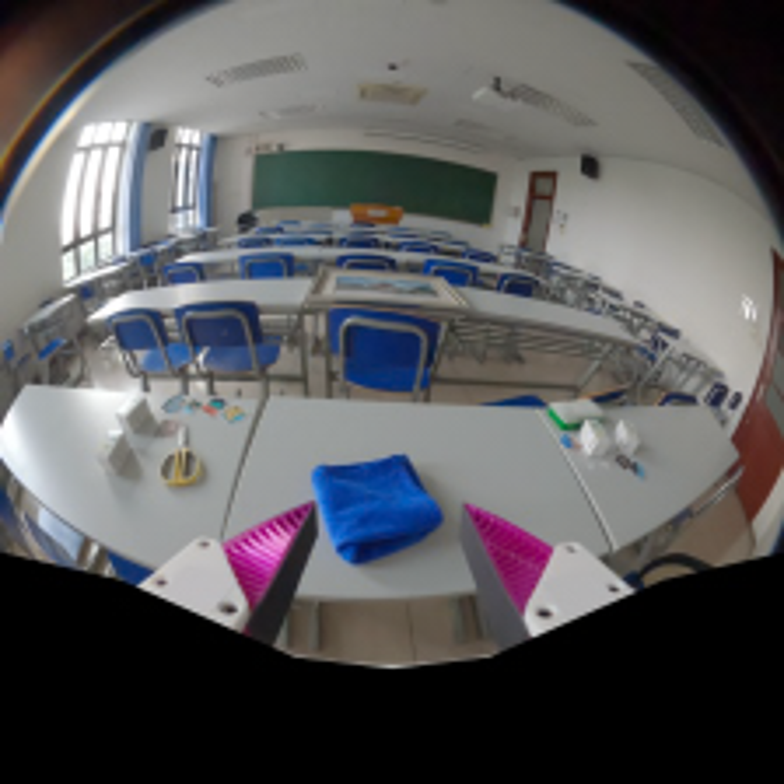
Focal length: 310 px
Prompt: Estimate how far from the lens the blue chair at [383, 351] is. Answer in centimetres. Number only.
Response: 106.8

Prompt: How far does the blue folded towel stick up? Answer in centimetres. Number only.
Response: 4.7

